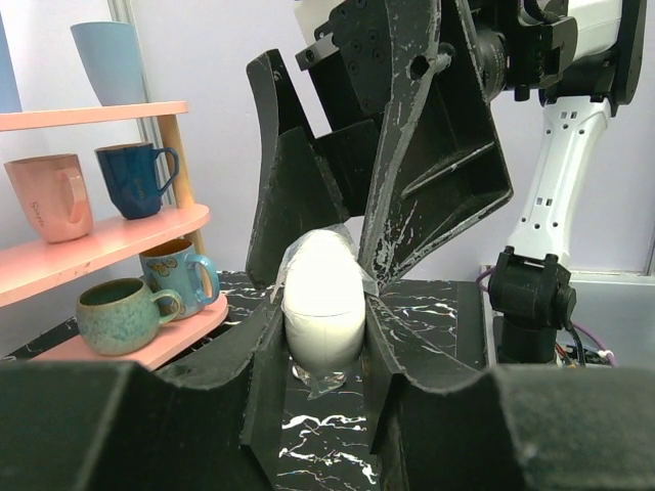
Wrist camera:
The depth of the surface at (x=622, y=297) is 65.1 cm.
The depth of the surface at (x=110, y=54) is 52.8 cm.
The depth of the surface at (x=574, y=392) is 3.3 cm.
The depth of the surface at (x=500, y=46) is 24.1 cm.
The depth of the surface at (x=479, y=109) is 15.8 cm.
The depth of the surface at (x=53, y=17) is 69.8 cm.
